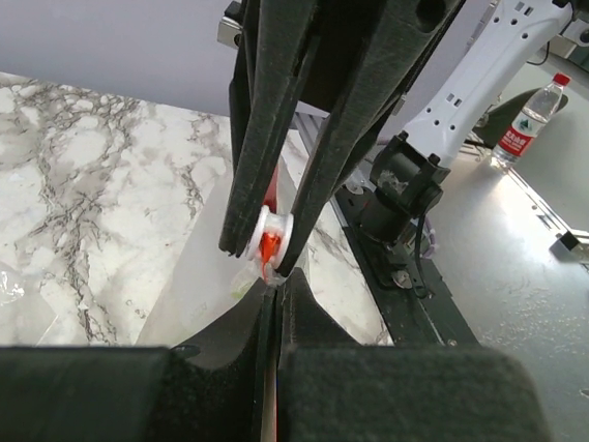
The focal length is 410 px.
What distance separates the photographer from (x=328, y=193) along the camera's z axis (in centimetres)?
11.3

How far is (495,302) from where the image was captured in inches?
22.22

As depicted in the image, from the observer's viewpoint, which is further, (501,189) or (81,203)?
(501,189)

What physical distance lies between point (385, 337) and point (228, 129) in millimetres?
398

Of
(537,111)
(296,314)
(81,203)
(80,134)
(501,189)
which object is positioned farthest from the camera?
(537,111)

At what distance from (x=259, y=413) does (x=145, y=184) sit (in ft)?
1.530

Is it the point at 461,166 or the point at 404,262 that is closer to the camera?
the point at 404,262

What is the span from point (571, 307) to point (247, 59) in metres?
0.692

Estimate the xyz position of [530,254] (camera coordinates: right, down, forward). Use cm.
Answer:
(41.7, 5.9, 70.5)

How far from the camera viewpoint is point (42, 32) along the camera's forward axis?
560mm

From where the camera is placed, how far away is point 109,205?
445mm

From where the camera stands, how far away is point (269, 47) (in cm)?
10.4

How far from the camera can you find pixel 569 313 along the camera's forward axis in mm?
615

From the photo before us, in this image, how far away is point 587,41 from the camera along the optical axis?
73.4cm

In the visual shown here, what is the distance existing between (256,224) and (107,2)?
584 mm

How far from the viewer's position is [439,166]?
18.10 inches

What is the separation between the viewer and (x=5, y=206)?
39.6 centimetres

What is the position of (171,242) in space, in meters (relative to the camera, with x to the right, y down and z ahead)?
(-0.133, 0.023, 0.438)

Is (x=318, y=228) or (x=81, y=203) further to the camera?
(x=318, y=228)

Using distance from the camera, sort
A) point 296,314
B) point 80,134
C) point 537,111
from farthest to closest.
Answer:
point 537,111 → point 80,134 → point 296,314

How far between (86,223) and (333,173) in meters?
0.378

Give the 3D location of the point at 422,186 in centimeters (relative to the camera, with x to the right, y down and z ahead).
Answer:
(14.9, -4.0, 46.9)

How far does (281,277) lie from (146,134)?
0.502 m
